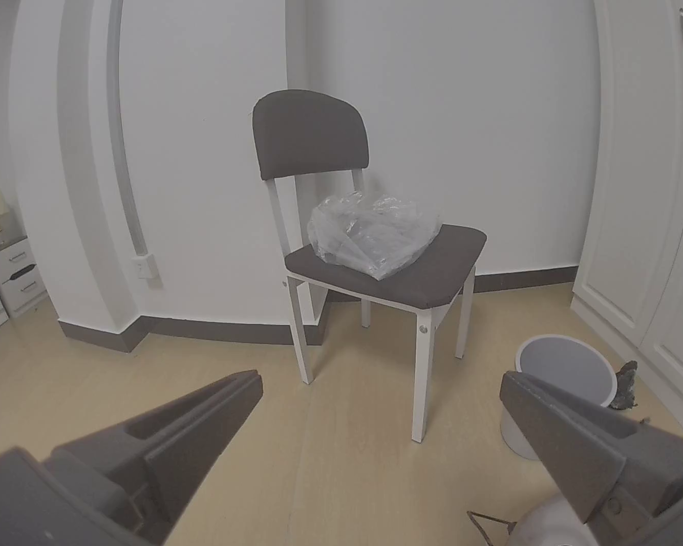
Looking through the camera, point column 194, row 335 is about 101.4 centimetres away.
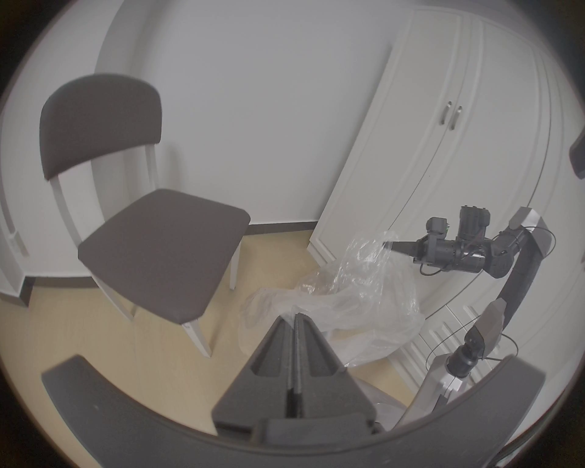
Looking through the camera, point column 295, row 270 is about 96.6 centimetres away.
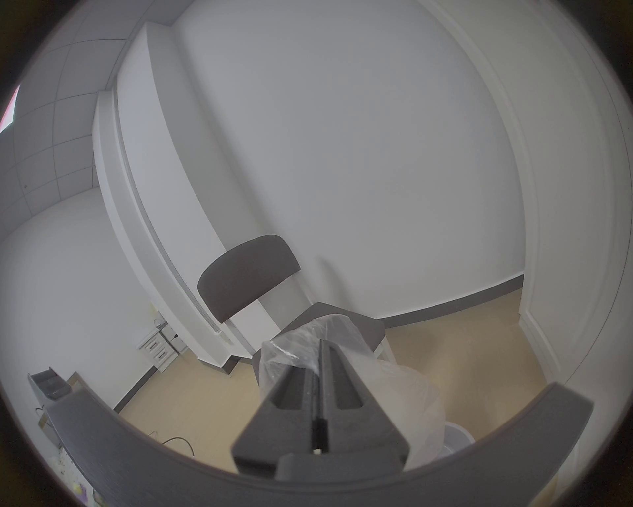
Looking through the camera, point column 409, row 295 is about 78.7 centimetres away.
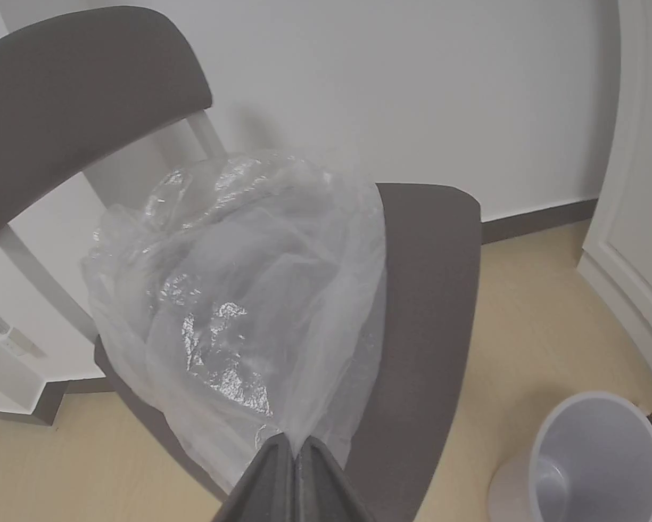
Looking through the camera, point column 110, row 398 is about 66.6 centimetres away.
